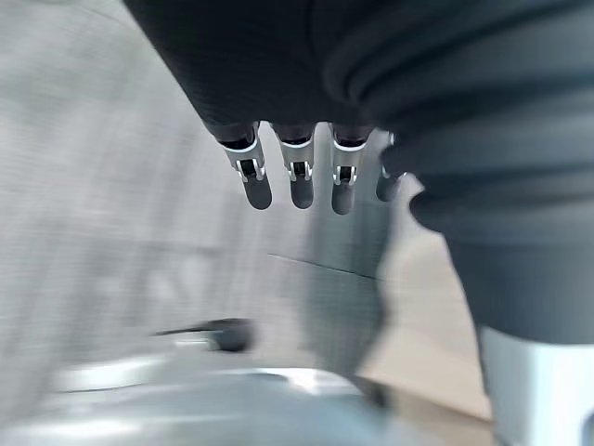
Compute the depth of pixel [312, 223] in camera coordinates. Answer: 27.2 inches
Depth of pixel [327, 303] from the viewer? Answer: 25.9 inches
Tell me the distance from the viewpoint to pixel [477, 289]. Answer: 2.6 inches
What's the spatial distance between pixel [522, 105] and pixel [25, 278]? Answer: 24.0 inches
